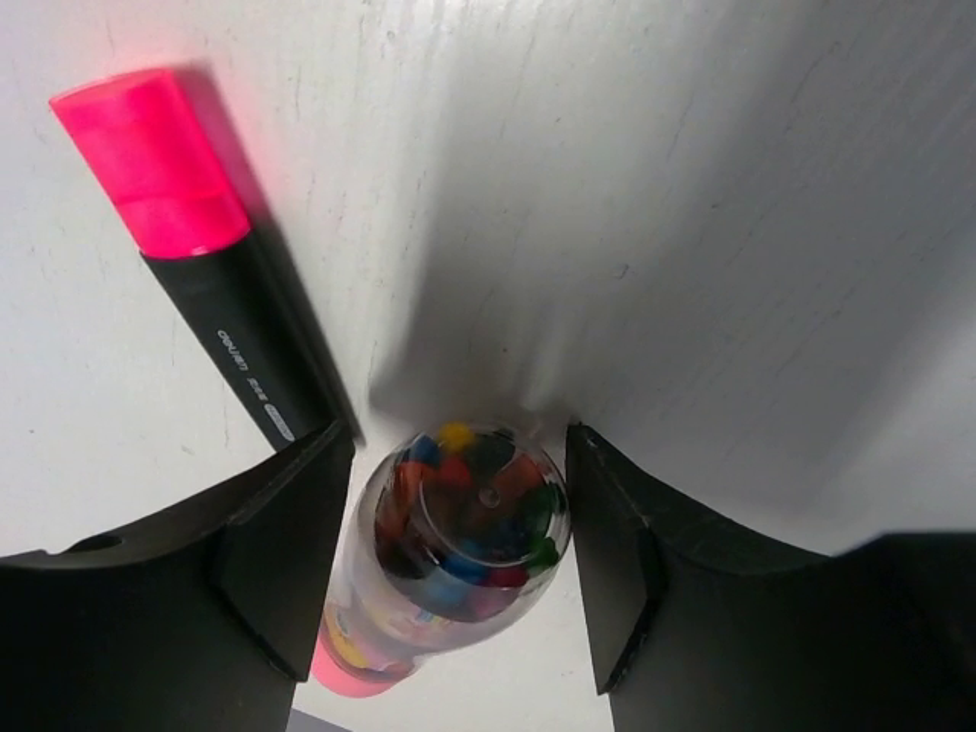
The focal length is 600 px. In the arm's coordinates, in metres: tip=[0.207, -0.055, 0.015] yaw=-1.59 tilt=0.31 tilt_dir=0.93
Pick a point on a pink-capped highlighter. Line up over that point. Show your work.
Pink-capped highlighter: at (133, 128)
Spot straight below the gripper: (455, 439)
Offset right in the picture ≈ -0.056 m
Offset up in the picture ≈ 0.074 m
Picture right, in the arm's axes = (cos(yaw), sin(yaw)) = (cos(-1.59), sin(-1.59)) = (-0.019, -1.000)
Picture up, in the arm's axes = (-sin(yaw), cos(yaw)) = (1.000, -0.019)
Move = offset right × picture right + offset up × picture up = -0.056 × (-0.019, -1.000) + 0.074 × (1.000, -0.019) = (0.075, 0.055) m
Target = tip + move = (0.207, -0.055) + (0.075, 0.055) = (0.282, 0.000) m
Length of the move = √(0.075² + 0.055²) = 0.093 m
Lined up before the move (within 0.02 m)? 0.093 ≥ 0.02, so no
